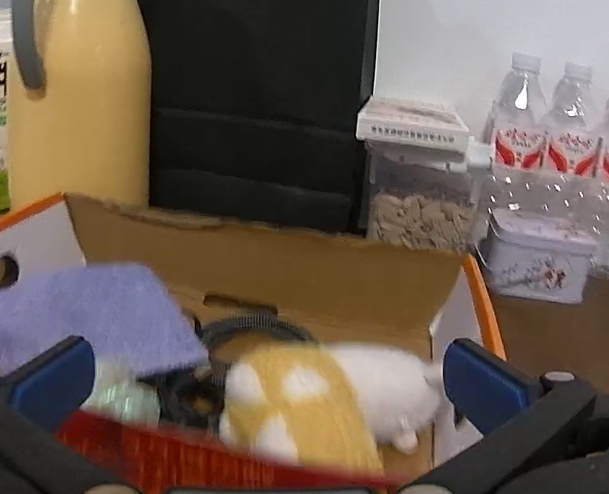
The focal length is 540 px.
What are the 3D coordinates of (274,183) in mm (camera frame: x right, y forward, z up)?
(-30, 530, 63)

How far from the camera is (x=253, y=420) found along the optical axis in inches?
9.09

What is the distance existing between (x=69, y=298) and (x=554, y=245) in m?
0.411

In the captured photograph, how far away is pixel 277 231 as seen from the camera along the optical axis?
0.388 metres

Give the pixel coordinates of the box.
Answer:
(270, 264)

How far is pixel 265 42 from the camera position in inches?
19.36

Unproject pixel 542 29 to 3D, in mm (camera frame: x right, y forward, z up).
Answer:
(271, 525, 238)

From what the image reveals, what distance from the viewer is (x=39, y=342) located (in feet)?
0.845

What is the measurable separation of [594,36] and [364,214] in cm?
34.1

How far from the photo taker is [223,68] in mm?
513

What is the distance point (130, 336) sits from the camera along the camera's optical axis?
299mm

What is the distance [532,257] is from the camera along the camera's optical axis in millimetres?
472

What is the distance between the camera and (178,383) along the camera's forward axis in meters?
0.280

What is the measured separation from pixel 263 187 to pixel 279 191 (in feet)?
0.058

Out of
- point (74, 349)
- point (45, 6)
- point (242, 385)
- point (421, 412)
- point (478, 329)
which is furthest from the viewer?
point (45, 6)

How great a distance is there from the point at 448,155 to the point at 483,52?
0.186 metres

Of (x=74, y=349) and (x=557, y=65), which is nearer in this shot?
(x=74, y=349)

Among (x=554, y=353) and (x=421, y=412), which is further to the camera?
(x=554, y=353)
